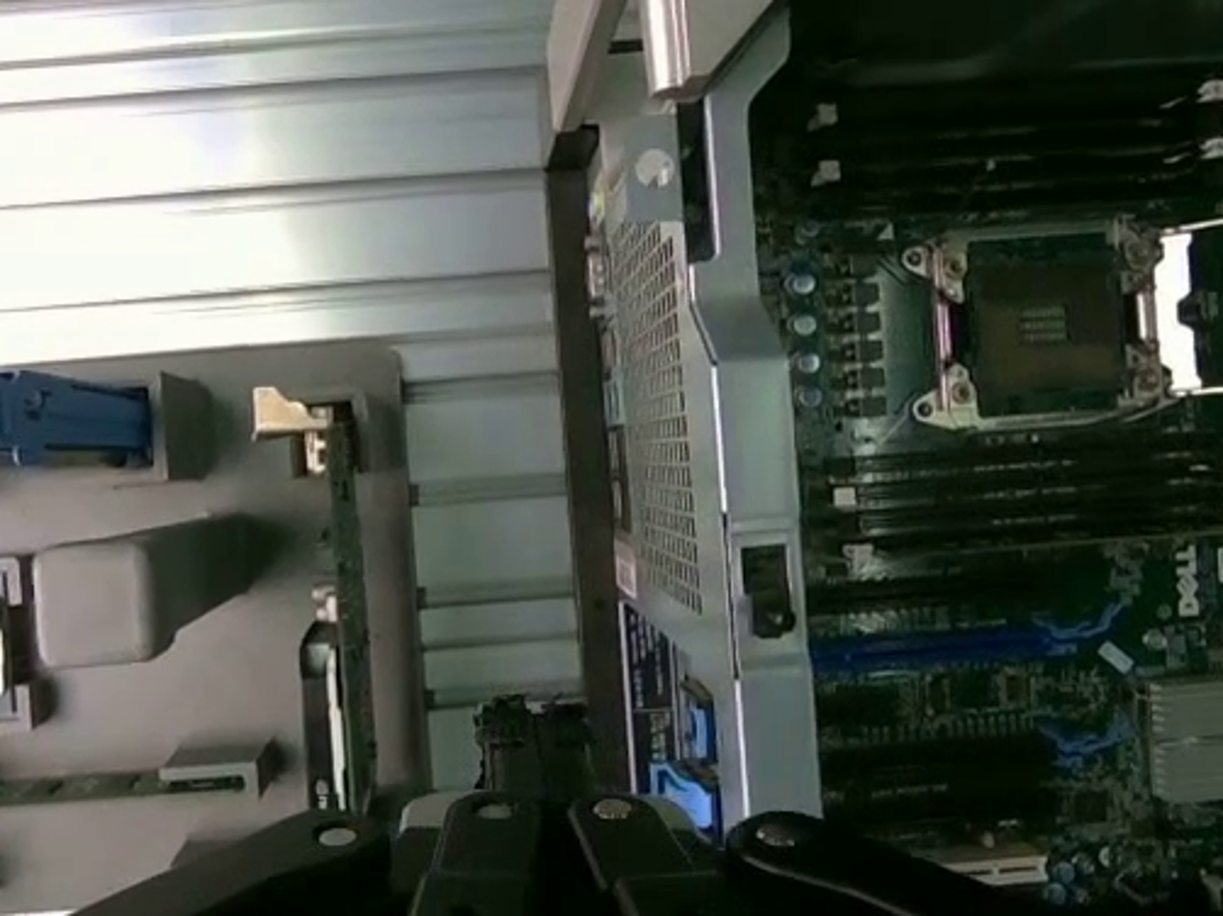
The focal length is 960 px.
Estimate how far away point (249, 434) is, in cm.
36.7
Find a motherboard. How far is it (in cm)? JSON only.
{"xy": [1014, 266], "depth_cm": 35.3}
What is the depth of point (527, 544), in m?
0.372
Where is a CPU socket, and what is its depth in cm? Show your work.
Location: (1043, 308)
Opposite edges: (933, 331), (1152, 317)
Size in the image = √((1152 - 933)² + (331 - 317)²) = 219 px
True size ≈ 8.1 cm
Distance = focal length × true size / size in the image = 960 × 8.1 / 219 = 35.5 cm
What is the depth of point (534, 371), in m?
0.371
